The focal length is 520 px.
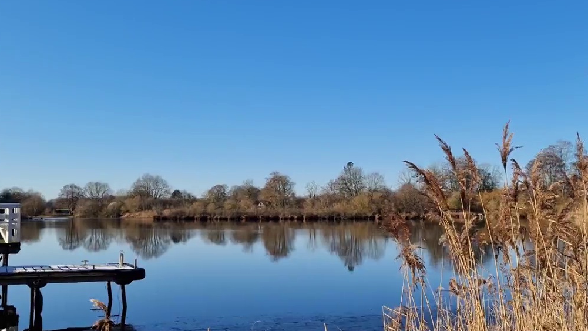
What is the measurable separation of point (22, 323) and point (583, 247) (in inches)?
463

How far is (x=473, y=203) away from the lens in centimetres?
408

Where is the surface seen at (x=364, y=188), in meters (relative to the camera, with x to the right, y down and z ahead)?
(8.42, 2.75, 61.54)

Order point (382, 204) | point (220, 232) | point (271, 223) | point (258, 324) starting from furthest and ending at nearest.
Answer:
point (271, 223)
point (220, 232)
point (258, 324)
point (382, 204)

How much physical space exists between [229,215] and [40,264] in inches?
1383

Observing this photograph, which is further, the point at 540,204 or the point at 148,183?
the point at 148,183

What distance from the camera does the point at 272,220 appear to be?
5259 centimetres

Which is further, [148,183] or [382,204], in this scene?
[148,183]

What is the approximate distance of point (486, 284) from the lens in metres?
3.69

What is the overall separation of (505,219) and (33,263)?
1929cm

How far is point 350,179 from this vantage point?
62.4 metres

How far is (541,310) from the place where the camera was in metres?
3.17

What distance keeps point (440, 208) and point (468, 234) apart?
38cm

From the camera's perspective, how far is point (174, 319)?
39.2ft

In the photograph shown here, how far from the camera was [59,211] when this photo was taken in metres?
67.5

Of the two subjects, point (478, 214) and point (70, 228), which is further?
point (70, 228)

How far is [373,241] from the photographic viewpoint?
93.6 feet

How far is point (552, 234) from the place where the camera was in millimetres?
3397

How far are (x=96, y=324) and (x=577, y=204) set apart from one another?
2968mm

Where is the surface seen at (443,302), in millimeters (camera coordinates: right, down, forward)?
(3271, 2991, 11134)

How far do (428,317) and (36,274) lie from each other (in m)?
8.30

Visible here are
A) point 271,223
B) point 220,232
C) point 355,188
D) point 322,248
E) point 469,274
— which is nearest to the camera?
point 469,274

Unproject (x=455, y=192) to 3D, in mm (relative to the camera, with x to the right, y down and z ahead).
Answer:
(1211, 203, 3832)
